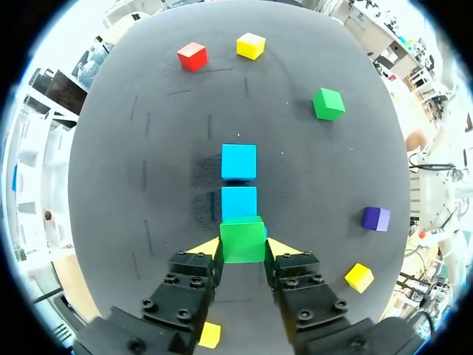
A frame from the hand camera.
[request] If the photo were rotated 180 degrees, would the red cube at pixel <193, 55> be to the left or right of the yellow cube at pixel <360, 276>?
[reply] Right.
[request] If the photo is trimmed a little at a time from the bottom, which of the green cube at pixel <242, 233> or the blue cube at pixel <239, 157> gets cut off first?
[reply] The green cube.
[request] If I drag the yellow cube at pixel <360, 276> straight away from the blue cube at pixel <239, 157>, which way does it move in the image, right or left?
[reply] Right.
